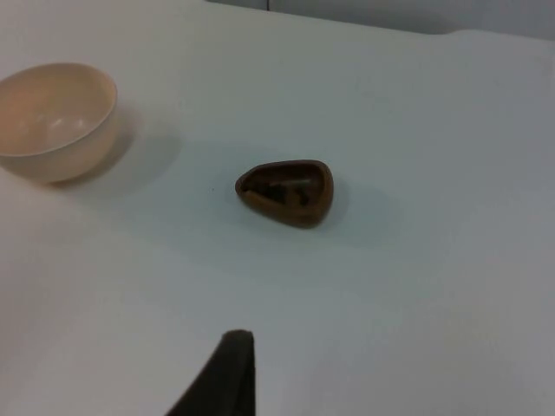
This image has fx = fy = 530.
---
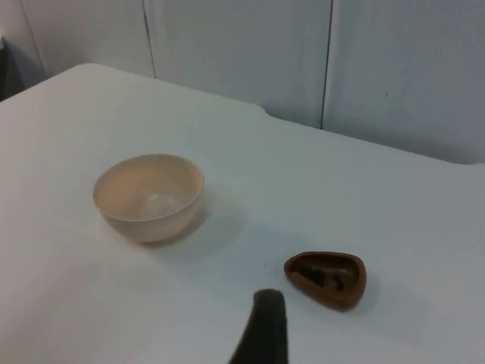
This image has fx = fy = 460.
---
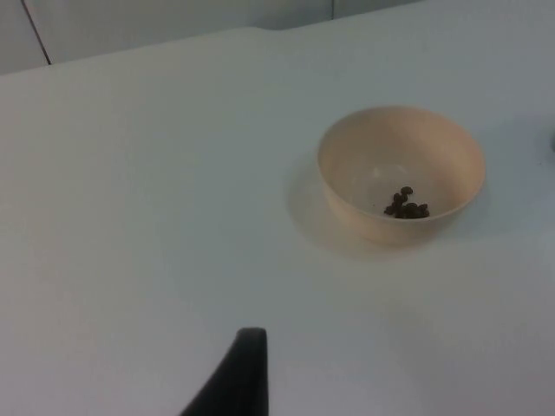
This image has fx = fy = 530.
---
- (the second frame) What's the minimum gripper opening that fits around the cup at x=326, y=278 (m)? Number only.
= 0.063
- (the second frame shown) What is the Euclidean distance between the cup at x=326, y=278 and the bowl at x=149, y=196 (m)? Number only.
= 0.281
